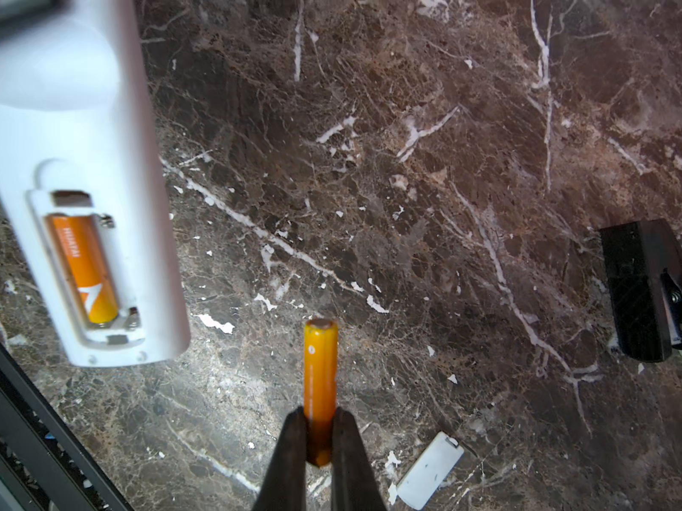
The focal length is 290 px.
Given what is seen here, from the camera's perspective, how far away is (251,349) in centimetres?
23.1

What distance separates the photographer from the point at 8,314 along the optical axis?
0.209 metres

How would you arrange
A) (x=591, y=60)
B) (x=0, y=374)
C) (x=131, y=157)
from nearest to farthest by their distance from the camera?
(x=131, y=157) → (x=0, y=374) → (x=591, y=60)

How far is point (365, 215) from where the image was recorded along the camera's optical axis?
0.253 meters

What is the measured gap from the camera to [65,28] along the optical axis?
7.2 cm

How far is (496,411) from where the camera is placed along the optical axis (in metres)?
0.250

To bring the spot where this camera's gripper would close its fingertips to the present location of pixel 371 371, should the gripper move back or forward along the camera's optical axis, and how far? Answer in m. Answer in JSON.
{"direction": "forward", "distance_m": 0.149}

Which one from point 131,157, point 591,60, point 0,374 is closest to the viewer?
point 131,157

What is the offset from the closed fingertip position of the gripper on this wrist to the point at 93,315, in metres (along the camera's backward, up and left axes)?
(-0.013, 0.031, 0.089)

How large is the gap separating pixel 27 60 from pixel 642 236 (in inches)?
14.50

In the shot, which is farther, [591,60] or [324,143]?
[591,60]

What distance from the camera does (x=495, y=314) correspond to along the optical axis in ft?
0.847

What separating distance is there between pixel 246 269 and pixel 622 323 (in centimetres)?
32.1

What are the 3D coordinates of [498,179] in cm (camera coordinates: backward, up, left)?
(-27.0, 6.3, -13.8)

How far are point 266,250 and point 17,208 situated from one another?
16.1 cm

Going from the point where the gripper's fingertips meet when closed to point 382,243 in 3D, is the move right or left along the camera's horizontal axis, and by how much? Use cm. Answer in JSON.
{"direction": "right", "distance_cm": 4.4}

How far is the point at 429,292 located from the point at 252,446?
189 mm

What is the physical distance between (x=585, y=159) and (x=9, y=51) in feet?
1.225

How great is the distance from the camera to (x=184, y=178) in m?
0.238

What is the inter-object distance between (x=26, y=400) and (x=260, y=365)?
191 millimetres

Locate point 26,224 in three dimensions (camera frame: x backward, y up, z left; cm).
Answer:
(-8.7, 1.0, 10.6)

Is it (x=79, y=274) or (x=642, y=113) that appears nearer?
(x=79, y=274)

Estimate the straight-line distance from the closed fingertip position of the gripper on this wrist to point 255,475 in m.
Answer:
0.182

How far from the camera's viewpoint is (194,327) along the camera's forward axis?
22.7 centimetres

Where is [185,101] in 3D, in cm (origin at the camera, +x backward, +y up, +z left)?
(-24.4, 12.6, 13.7)

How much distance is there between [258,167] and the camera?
0.807ft
